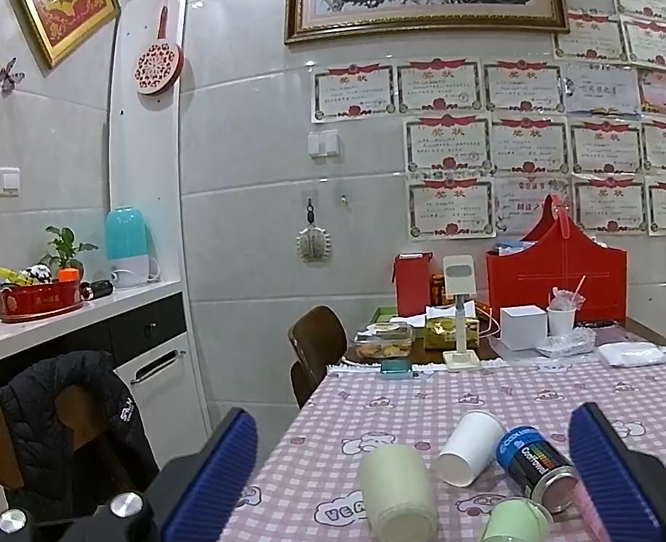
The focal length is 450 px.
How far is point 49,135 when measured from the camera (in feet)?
4.232

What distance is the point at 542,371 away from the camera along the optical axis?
81.8 centimetres

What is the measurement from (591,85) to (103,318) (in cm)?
169.0

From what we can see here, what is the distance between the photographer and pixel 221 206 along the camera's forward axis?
1.565 metres

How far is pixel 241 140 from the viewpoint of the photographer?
151.9 cm

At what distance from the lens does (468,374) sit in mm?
867

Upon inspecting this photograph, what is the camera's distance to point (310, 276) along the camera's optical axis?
151.8cm

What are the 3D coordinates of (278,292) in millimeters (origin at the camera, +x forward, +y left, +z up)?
(1552, 191, -72)

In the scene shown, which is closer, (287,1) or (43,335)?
(43,335)

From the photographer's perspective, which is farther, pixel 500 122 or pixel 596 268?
pixel 500 122

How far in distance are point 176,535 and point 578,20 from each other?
5.508ft

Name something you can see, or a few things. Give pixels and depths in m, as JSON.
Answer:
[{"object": "small green cup", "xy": [515, 530], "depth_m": 0.328}, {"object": "white paper cup", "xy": [470, 449], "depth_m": 0.487}, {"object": "cream cup", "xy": [397, 496], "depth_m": 0.392}, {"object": "black jacket", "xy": [41, 420], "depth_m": 0.766}, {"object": "blue can", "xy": [536, 468], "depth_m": 0.407}]

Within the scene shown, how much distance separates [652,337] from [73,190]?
189.4cm

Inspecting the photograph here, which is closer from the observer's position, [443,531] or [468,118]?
[443,531]

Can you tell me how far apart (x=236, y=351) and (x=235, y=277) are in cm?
27.1

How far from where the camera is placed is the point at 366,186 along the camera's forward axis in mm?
1439

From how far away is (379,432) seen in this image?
659mm

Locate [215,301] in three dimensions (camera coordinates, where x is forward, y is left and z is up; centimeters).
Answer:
(161.5, 43.6, -10.8)
